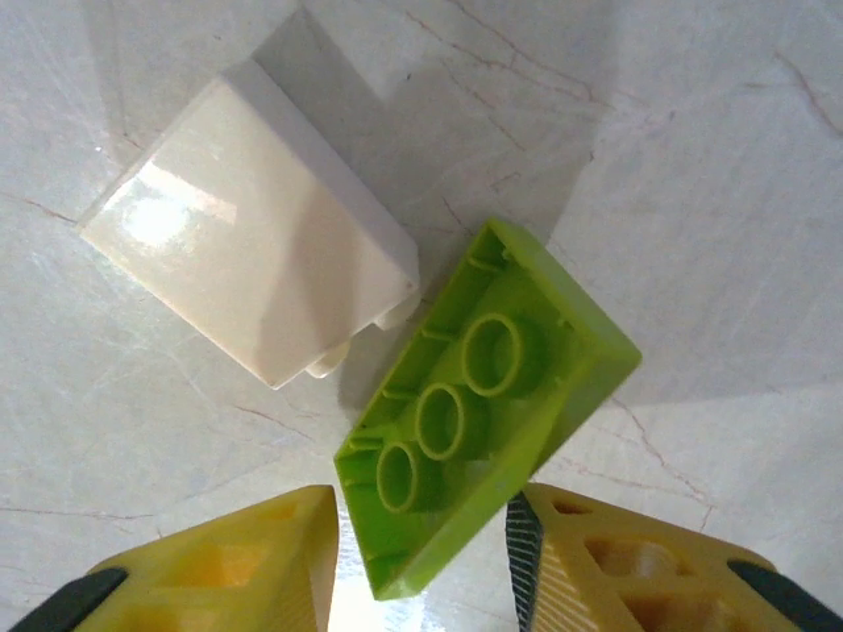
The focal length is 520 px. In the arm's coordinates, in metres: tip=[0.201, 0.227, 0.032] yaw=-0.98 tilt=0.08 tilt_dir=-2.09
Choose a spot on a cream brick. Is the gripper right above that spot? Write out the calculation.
Cream brick: at (252, 245)
Spot straight below the gripper: (423, 512)
Error right in the image ~ -0.023 m
Error up in the image ~ 0.049 m
Image right, in the arm's axes = (cos(yaw), sin(yaw)) = (cos(-0.98), sin(-0.98)) = (0.557, -0.830)
Image up, in the arm's axes = (-sin(yaw), cos(yaw)) = (0.830, 0.557)
Move = error right * image right + error up * image up = -0.023 * (0.557, -0.830) + 0.049 * (0.830, 0.557) = (0.028, 0.046) m
Goal = tip + move = (0.201, 0.227) + (0.028, 0.046) = (0.229, 0.273) m
Length of the move = sqrt(0.028**2 + 0.046**2) = 0.054 m
Lined up (within 0.02 m)? 0.054 >= 0.02, so no
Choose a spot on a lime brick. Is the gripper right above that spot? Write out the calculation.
Lime brick: at (482, 395)
Spot straight below the gripper: (423, 512)
Error right in the image ~ 0.008 m
Error up in the image ~ 0.035 m
Image right, in the arm's axes = (cos(yaw), sin(yaw)) = (cos(-0.98), sin(-0.98)) = (0.557, -0.830)
Image up, in the arm's axes = (-sin(yaw), cos(yaw)) = (0.830, 0.557)
Move = error right * image right + error up * image up = 0.008 * (0.557, -0.830) + 0.035 * (0.830, 0.557) = (0.034, 0.013) m
Goal = tip + move = (0.201, 0.227) + (0.034, 0.013) = (0.235, 0.240) m
Length of the move = sqrt(0.034**2 + 0.013**2) = 0.036 m
Lined up (within 0.02 m)? 0.036 >= 0.02, so no
